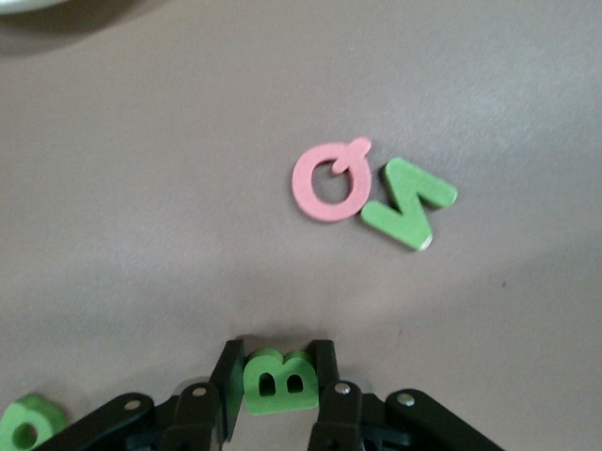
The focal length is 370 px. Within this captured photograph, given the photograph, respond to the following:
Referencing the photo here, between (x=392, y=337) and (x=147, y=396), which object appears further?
(x=392, y=337)

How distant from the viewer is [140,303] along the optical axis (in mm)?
162

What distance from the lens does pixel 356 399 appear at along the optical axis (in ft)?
0.36

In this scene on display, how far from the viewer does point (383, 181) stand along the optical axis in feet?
0.52

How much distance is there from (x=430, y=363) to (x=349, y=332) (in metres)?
0.04

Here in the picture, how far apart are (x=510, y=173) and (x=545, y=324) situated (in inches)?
2.65

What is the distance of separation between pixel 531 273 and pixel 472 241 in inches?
1.15

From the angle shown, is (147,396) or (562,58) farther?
(562,58)

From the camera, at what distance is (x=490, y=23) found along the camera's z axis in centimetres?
15.6

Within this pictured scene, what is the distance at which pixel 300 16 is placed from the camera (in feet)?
0.52

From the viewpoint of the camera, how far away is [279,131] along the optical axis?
0.16 metres

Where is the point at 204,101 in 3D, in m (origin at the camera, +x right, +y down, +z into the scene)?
(-0.044, -0.056, 0.160)

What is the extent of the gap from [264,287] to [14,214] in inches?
4.67

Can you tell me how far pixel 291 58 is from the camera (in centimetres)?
15.9

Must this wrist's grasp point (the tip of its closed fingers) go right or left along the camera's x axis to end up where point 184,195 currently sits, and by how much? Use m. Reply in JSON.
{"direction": "left", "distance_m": 0.041}

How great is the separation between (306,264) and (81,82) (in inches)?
5.10

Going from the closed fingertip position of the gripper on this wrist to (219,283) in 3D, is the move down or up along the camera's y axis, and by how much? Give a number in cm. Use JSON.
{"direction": "up", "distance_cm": 3.5}

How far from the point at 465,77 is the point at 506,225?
66 millimetres

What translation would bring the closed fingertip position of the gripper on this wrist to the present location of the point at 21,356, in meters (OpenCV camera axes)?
(-0.118, -0.001, 0.000)

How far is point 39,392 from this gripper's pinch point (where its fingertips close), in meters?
0.11

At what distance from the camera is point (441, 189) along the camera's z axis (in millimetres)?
150

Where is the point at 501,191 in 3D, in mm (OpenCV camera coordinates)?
(86, -15, 156)

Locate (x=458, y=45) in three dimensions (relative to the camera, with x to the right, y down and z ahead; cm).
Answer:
(6.7, -7.9, 15.6)

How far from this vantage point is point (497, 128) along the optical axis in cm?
15.6
